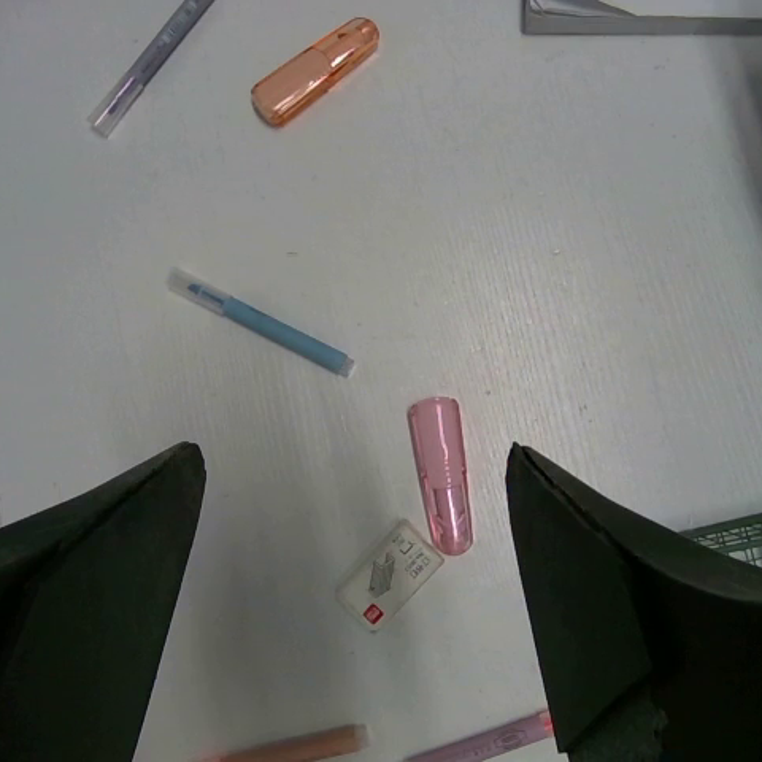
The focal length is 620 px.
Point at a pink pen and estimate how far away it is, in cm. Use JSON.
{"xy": [526, 731], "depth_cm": 32.8}
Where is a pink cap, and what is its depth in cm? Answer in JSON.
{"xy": [434, 419], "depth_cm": 34.0}
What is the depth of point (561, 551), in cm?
10.7
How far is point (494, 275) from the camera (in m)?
0.36
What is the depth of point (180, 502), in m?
0.13
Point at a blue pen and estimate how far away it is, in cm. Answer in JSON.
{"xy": [183, 284], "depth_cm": 36.5}
